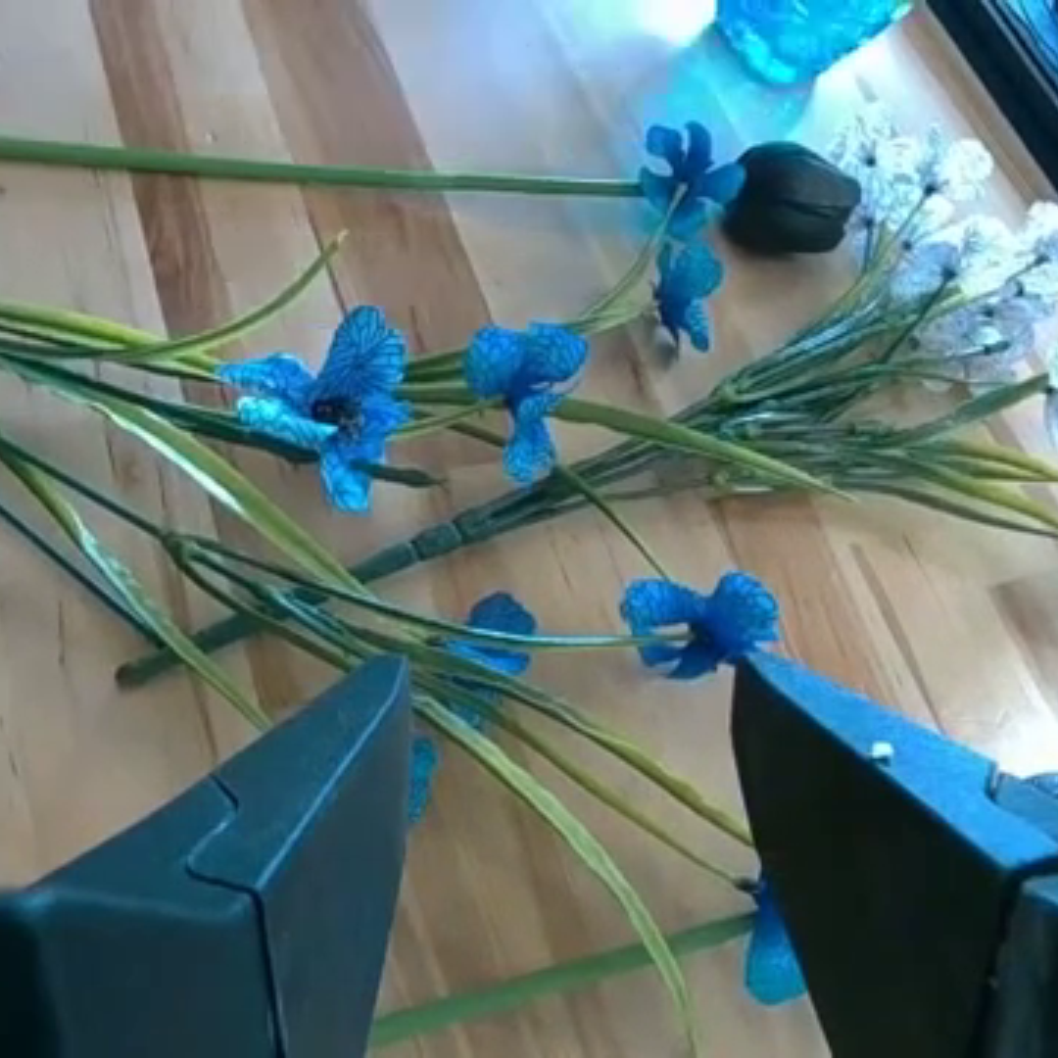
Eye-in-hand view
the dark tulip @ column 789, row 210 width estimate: 0.038 m
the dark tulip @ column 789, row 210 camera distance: 0.310 m
